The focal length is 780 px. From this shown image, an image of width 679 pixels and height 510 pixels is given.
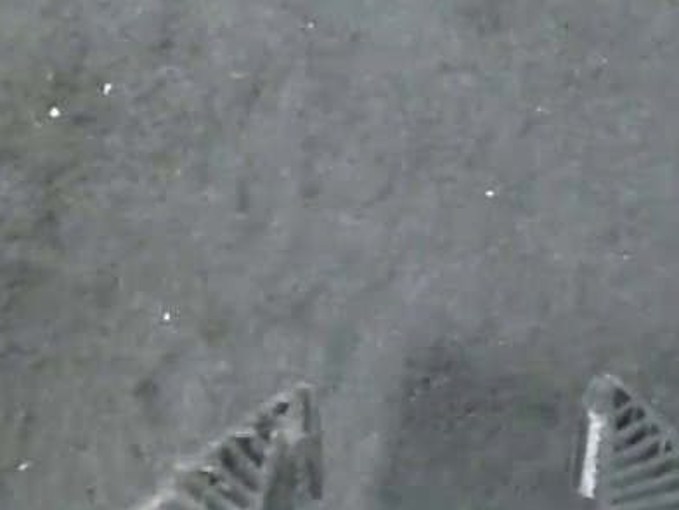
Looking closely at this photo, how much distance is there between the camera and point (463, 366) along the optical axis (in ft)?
0.470

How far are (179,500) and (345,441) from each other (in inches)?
2.10

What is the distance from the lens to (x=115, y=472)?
150 millimetres

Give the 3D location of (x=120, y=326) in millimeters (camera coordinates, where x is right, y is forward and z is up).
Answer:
(-41, 152, -14)

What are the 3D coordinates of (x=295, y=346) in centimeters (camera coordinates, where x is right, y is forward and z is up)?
(-0.8, 14.8, -1.7)

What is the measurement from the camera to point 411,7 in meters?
0.151

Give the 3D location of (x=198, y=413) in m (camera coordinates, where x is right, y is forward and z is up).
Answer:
(-0.027, 0.149, -0.030)

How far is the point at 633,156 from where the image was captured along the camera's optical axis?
0.143m

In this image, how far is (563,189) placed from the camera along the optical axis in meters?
0.144

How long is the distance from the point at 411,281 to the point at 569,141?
0.128 feet

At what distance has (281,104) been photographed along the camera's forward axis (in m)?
0.152

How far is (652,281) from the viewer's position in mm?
141

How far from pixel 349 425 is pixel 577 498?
4.4cm

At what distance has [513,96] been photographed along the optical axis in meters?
0.147

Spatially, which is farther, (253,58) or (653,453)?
(253,58)

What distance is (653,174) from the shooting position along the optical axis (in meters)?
0.142

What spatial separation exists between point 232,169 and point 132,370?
0.140 ft

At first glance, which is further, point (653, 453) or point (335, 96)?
point (335, 96)

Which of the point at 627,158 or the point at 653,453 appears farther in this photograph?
the point at 627,158

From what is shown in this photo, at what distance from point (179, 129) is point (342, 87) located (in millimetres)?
32

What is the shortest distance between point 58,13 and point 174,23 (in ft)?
0.075
